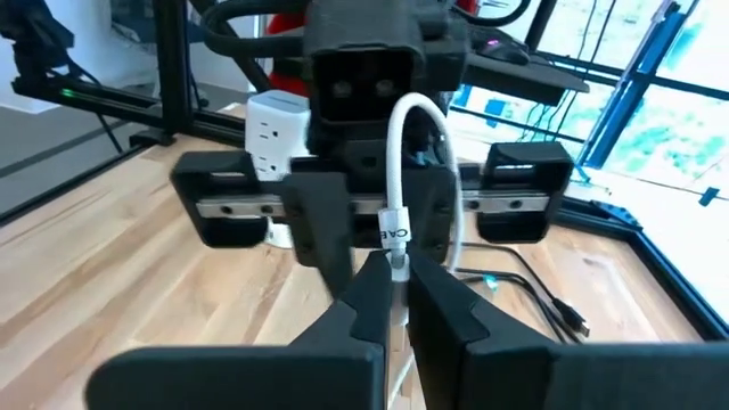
In terms of the image's left and right, which way does the white power strip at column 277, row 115 go to reach the plug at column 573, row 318? Answer: right
For the plug to reach the white power strip, which vertical direction in the image does it need to move? Answer: up
